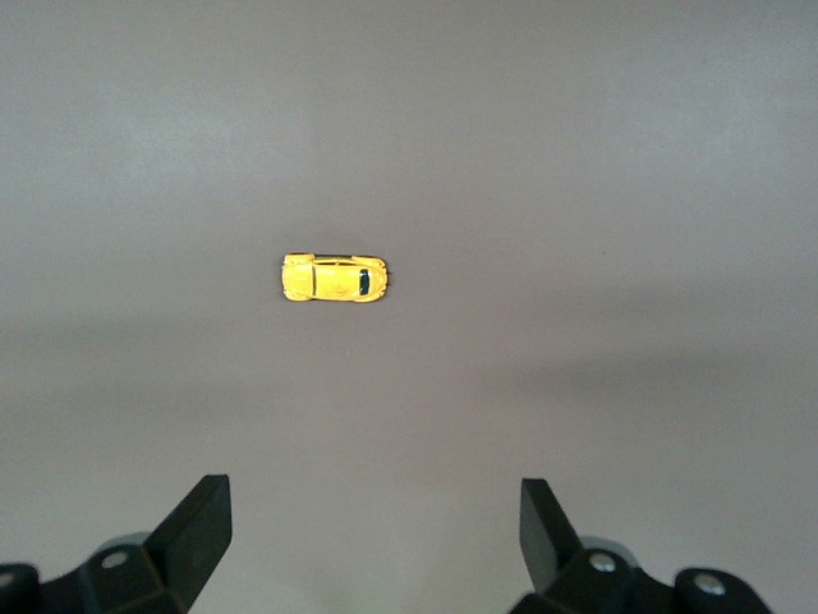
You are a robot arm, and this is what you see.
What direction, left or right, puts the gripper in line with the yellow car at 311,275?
left
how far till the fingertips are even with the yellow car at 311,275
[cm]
33.0 cm
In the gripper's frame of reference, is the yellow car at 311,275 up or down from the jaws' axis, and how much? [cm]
up by 5.5 cm
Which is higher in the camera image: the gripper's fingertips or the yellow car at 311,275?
the yellow car at 311,275
